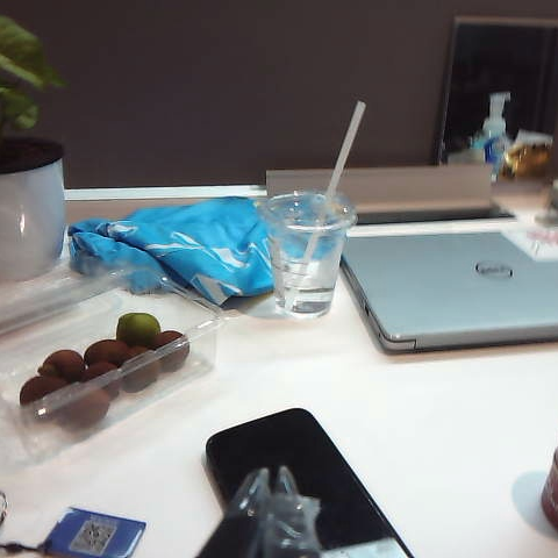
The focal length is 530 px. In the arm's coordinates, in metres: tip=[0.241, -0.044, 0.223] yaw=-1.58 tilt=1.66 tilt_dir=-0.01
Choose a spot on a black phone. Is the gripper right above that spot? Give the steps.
Black phone: pixel (294, 464)
Where the gripper would land: below the image
Error right in the image ~ -0.006 m
Error up in the image ~ 0.199 m
Image right, in the arm's axes = (cos(yaw), sin(yaw)) = (cos(-1.58), sin(-1.58)) = (-0.009, -1.000)
Image up, in the arm's axes = (-sin(yaw), cos(yaw)) = (1.000, -0.009)
Move = error right * image right + error up * image up = -0.006 * (-0.009, -1.000) + 0.199 * (1.000, -0.009) = (0.199, 0.004) m
Target = tip + move = (0.241, -0.044) + (0.199, 0.004) = (0.440, -0.040) m
Distance to move = sqrt(0.199**2 + 0.004**2) = 0.199 m
Lined up (within 0.02 m)? 0.199 >= 0.02, so no
